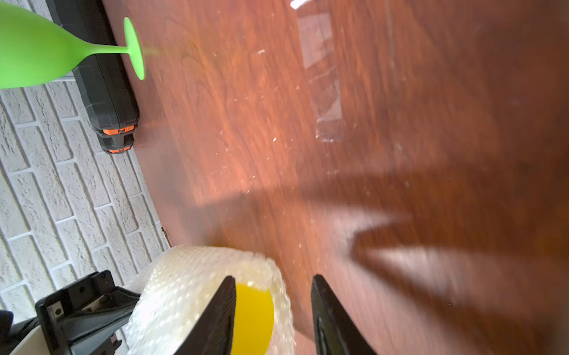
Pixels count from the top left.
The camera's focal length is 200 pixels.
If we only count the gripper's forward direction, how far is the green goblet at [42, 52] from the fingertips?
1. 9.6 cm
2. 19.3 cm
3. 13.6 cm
2
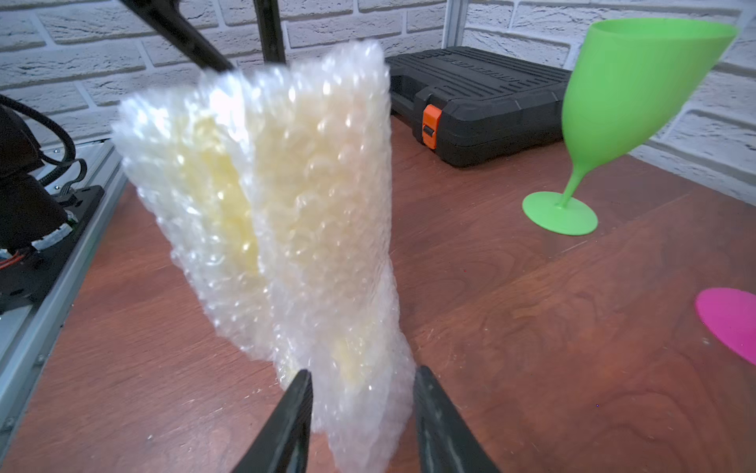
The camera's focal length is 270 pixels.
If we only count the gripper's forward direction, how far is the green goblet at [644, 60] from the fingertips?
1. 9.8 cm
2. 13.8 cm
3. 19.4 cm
2
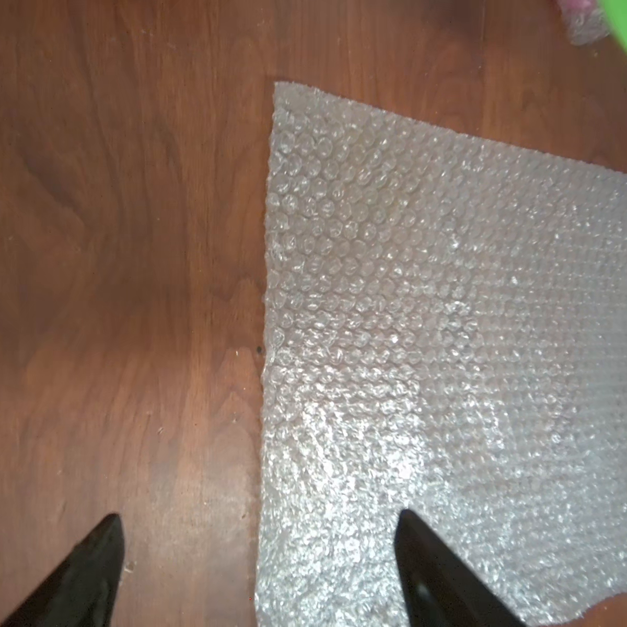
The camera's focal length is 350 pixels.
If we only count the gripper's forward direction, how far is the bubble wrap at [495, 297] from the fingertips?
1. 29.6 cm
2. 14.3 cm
2
